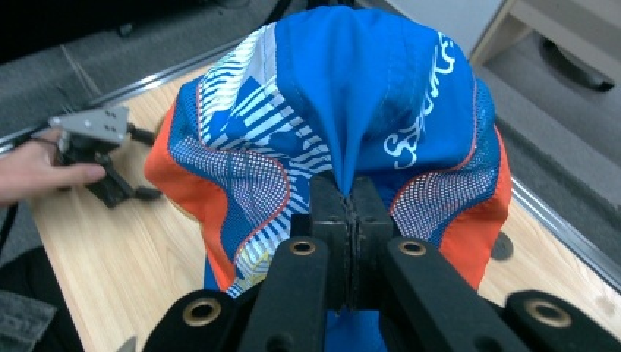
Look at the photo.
**Question:** is the cap located at (352,103) further away than 5.9 inches from cam
Answer yes or no.
**Answer:** No

**Question:** Depth of the point at (402,175) from the viewer, in inches? Round it. Answer in a sentence.
**Answer:** The depth is 4 inches.

**Question:** Range to the point at (530,250), in inches? Round it. Tell me briefly.
**Answer:** 18 inches or so.

**Question:** I'd like to know the distance between the point at (19,267) and the cap located at (352,103). (Unit: inches) Round it. Answer in a sentence.
**Answer:** I get 23 inches.

